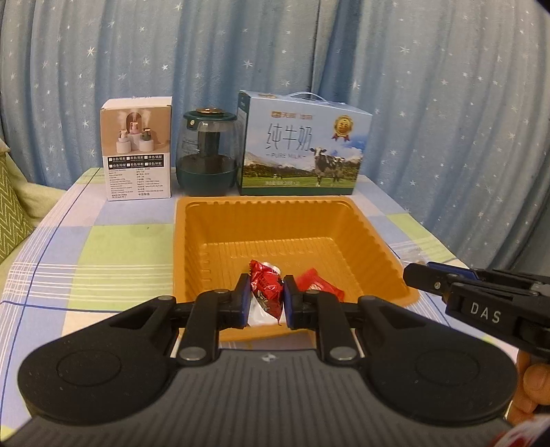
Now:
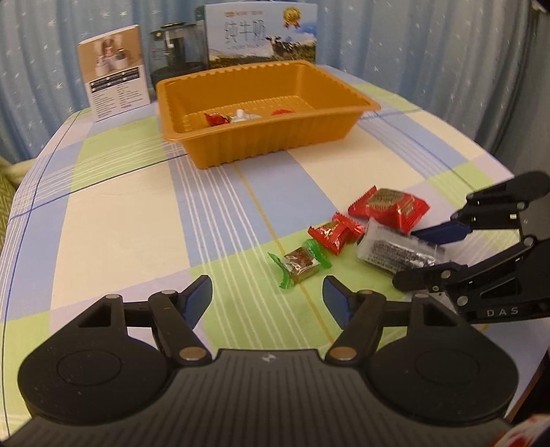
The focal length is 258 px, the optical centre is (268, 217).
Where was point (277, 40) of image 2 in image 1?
[321, 152]
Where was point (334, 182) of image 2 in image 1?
hidden
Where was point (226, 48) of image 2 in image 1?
[264, 155]
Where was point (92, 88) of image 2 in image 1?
[109, 164]
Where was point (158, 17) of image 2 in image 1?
[199, 83]
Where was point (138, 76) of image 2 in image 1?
[161, 164]
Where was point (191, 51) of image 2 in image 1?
[225, 151]
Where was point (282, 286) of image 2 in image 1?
out of view
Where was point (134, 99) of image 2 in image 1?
[154, 189]
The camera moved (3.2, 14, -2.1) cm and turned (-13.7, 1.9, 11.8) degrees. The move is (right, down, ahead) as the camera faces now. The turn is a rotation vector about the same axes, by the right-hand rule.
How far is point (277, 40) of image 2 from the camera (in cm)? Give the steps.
In image 1: (321, 152)
Lens distortion: too large to triangulate
Depth by eye ≈ 49.6 cm
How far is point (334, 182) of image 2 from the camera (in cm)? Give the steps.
In image 1: hidden, so can't triangulate
Depth by eye ≈ 28.2 cm
